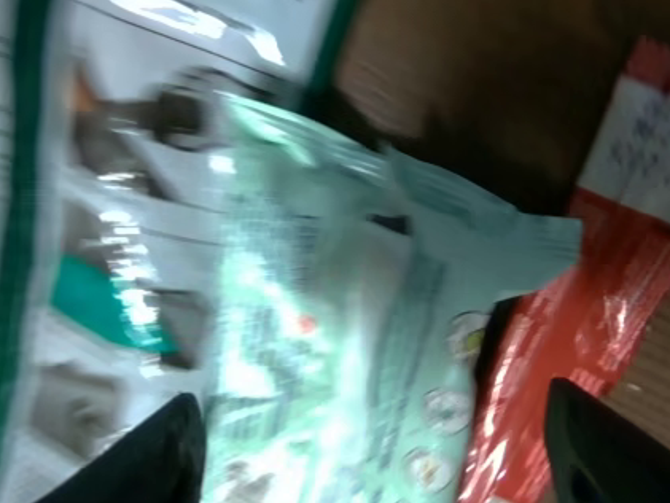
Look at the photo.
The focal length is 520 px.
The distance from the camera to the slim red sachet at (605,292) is 11.5 centimeters.
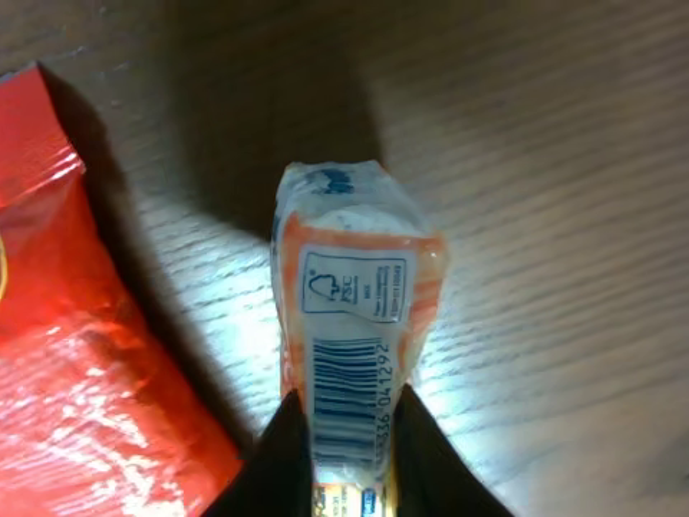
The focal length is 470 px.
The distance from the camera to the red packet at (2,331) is 9.7 centimeters.
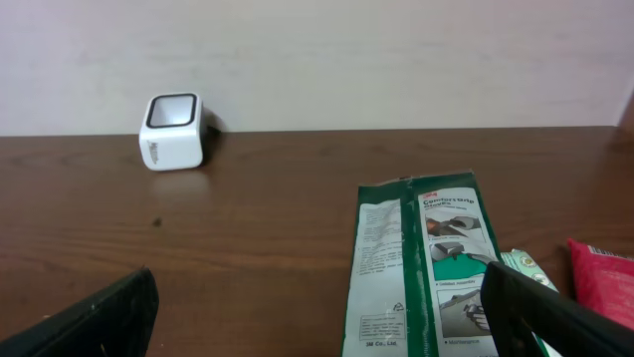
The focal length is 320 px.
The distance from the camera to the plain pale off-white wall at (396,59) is 55.4 centimeters.
